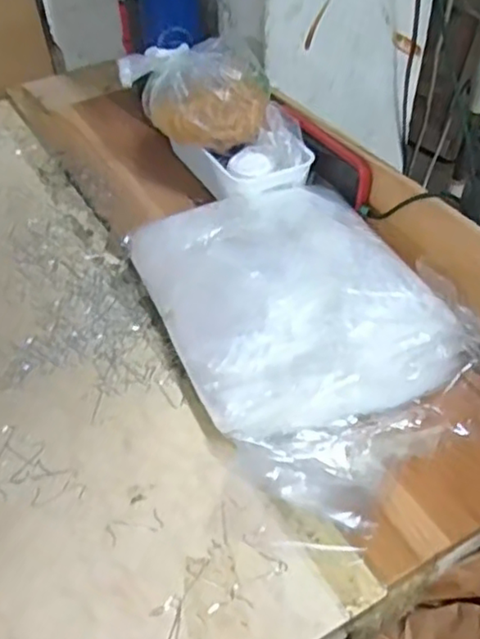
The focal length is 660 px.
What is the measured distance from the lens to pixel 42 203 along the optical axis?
69.1cm

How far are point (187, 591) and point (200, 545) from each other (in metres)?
0.030

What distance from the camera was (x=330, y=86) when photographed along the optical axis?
2.450ft

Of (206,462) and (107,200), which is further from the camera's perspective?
(107,200)

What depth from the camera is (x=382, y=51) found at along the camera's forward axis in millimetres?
759

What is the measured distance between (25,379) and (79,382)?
0.044m

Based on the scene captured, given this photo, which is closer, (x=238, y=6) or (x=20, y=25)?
(x=238, y=6)

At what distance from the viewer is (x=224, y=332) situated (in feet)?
1.570

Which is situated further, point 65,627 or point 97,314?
point 97,314

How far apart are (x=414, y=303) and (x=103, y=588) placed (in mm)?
290

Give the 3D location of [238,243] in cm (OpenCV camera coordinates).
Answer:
(-0.1, -6.1, 53.4)

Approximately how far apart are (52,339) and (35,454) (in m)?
0.114

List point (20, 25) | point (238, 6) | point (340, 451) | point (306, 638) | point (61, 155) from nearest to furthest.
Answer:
point (306, 638)
point (340, 451)
point (238, 6)
point (61, 155)
point (20, 25)

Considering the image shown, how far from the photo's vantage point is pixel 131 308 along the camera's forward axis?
0.568 meters

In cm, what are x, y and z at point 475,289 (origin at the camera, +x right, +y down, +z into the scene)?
(18.2, -2.3, 50.9)

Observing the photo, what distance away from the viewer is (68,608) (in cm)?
38.7

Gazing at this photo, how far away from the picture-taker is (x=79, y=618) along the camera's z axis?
1.254ft

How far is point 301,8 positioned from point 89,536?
536 mm

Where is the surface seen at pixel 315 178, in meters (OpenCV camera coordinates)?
(0.071, -0.132, 0.626)

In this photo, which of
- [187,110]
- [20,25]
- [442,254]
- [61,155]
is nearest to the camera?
[442,254]

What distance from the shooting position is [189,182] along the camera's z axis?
2.363 ft

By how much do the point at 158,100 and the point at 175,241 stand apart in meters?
0.170

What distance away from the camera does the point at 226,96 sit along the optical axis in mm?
618
